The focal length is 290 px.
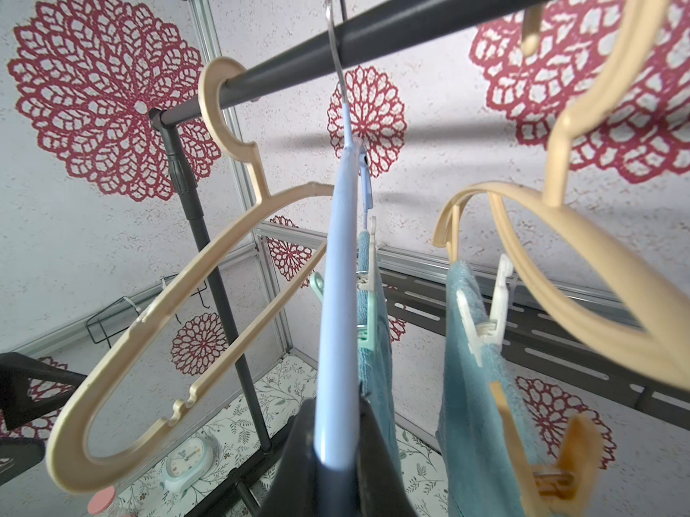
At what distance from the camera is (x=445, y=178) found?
0.443 meters

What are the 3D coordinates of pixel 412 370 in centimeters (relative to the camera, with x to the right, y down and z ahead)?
(15.2, 23.7, 66.7)

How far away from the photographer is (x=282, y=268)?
2.906ft

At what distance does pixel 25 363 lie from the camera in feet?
0.879

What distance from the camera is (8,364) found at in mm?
254

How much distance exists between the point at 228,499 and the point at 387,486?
72.5cm

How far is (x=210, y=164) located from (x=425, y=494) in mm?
854

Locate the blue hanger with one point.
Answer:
(338, 268)

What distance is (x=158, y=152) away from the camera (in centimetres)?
65.3

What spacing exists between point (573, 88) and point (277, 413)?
853 millimetres

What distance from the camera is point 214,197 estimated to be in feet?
2.526

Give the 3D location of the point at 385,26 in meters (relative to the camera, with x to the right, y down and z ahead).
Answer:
(0.017, -0.093, 0.123)

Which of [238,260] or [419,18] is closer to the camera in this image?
[419,18]

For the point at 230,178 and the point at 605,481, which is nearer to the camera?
the point at 605,481

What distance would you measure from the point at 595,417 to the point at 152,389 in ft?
3.033

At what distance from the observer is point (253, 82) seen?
0.646 ft

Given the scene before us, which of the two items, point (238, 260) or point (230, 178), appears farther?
point (238, 260)

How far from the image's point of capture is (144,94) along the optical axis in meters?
0.613
